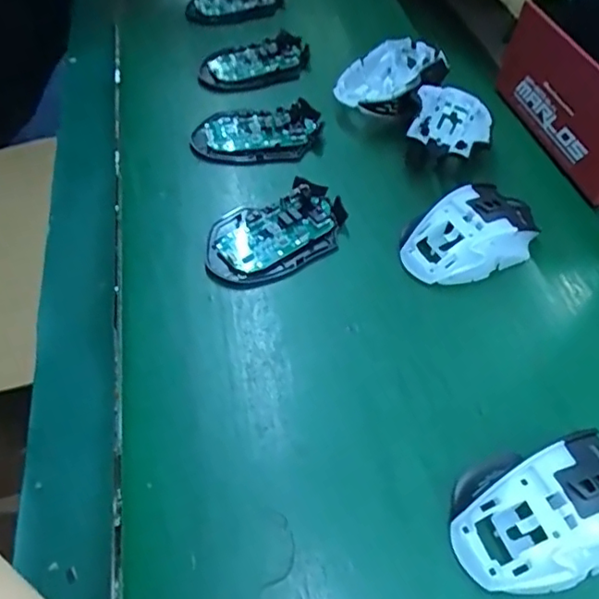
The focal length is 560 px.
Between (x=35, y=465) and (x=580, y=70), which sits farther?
(x=580, y=70)

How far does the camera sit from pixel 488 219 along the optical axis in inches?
16.29

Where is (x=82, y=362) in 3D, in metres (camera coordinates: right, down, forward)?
(-0.139, 0.041, 0.361)

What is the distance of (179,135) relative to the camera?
1.676 feet

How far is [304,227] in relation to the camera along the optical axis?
1.422 ft

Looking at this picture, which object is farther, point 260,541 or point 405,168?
point 405,168

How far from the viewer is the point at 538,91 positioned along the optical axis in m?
0.513

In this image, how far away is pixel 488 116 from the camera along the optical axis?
51.3 centimetres

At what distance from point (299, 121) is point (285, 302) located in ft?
0.618

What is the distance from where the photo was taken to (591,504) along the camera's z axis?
0.288 metres

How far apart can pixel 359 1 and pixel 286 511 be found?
23.62 inches

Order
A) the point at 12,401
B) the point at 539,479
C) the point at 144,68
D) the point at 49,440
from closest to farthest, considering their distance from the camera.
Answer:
the point at 539,479 → the point at 49,440 → the point at 12,401 → the point at 144,68

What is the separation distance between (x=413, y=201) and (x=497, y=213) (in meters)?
0.079

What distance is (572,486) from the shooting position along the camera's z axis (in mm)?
293

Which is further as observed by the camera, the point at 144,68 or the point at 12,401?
the point at 144,68

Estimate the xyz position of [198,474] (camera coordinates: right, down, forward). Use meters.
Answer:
(-0.058, 0.100, 0.323)

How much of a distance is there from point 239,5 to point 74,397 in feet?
1.582

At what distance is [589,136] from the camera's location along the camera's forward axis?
1.522ft

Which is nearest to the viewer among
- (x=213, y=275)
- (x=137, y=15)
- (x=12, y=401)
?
(x=213, y=275)

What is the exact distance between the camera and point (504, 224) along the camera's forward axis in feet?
1.360

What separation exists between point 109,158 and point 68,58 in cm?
20.4

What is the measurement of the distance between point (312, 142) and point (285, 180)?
0.063 meters

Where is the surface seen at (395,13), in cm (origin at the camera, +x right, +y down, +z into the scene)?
(11.5, -34.4, 67.9)
